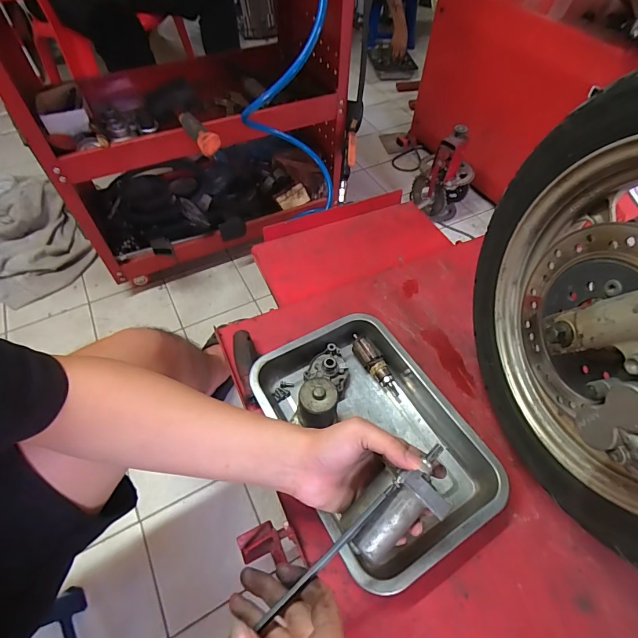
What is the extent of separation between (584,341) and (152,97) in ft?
4.051

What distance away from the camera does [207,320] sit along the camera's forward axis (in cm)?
105.1

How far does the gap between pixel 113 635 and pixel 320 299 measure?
26.07 inches

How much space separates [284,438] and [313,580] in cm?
11.4

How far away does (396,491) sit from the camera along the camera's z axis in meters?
0.343

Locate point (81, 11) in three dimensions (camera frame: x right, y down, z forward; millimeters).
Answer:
(-667, -866, 1091)

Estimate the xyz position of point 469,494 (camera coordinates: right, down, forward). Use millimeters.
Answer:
(185, 216, 469)

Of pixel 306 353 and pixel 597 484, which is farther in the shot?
pixel 306 353

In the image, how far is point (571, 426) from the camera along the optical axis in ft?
1.400

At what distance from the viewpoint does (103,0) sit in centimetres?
106.2

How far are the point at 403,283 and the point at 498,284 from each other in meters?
0.203

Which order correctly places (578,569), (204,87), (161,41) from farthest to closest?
(161,41) → (204,87) → (578,569)

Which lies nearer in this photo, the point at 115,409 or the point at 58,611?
the point at 115,409

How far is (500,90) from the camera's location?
1185 millimetres

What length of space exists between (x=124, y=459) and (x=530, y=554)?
455 mm

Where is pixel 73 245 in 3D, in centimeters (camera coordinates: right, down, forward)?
(-72.6, -21.6, 115.5)

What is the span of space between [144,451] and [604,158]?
0.497m

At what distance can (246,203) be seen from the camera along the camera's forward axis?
1.205 m

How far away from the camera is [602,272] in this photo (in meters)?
0.328

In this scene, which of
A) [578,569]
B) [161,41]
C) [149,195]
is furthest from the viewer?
[161,41]

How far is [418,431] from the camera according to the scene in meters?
0.528

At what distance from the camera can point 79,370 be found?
0.349 meters

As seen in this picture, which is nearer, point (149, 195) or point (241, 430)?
point (241, 430)
